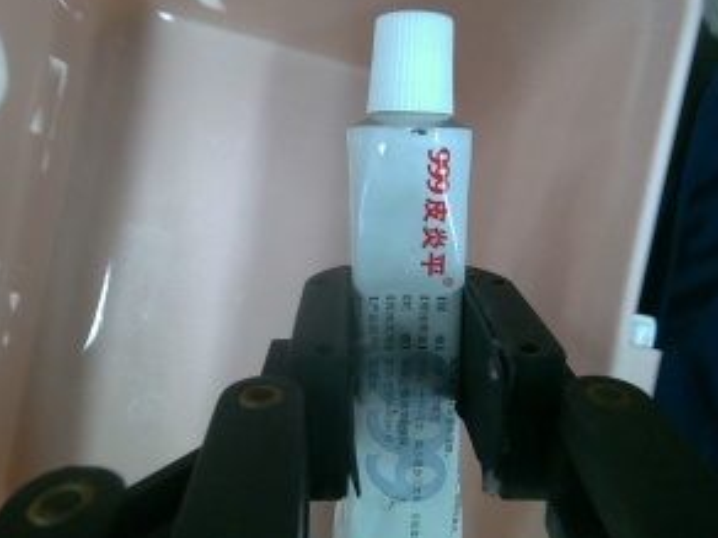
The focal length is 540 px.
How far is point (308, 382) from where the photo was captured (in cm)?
7.6

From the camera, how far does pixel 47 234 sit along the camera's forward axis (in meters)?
0.198

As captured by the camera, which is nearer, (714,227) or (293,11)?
(293,11)

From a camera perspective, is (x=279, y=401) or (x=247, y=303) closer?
(x=279, y=401)

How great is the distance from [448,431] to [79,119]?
18.1 centimetres

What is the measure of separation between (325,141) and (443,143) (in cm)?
13.6

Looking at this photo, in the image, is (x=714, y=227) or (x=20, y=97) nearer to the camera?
(x=20, y=97)

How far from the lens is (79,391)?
20.2cm

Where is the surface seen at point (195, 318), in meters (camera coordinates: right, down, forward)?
(-0.065, 0.020, 0.212)

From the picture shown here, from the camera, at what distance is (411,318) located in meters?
0.096

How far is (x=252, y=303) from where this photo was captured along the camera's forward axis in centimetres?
21.7

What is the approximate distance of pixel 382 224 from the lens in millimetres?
96

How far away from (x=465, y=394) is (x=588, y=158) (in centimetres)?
7.4

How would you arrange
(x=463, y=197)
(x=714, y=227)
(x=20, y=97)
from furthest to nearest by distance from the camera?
1. (x=714, y=227)
2. (x=20, y=97)
3. (x=463, y=197)

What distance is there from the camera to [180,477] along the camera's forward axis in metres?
0.068

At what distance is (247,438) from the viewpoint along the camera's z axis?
0.207ft

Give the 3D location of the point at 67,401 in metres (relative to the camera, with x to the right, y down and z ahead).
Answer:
(-0.112, 0.051, 0.201)

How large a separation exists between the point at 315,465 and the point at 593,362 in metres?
0.069

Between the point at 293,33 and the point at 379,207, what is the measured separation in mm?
149

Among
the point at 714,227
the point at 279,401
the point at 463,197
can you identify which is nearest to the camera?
the point at 279,401

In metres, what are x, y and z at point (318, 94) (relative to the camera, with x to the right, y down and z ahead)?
(-0.017, -0.072, 0.221)

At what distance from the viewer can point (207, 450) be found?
0.200 ft

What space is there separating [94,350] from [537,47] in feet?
0.615
